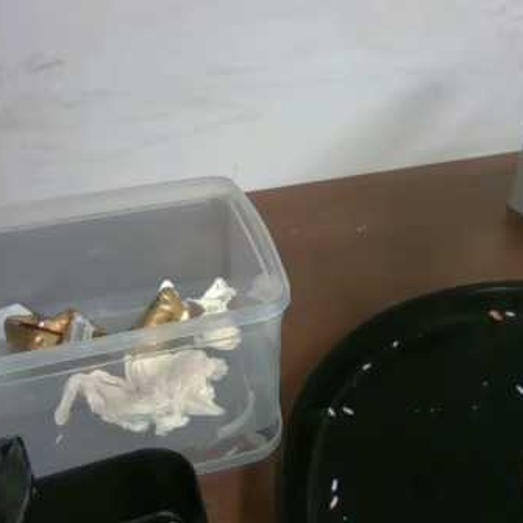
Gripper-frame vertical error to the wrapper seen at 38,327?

down 109 mm

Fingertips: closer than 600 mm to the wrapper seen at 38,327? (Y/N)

Y

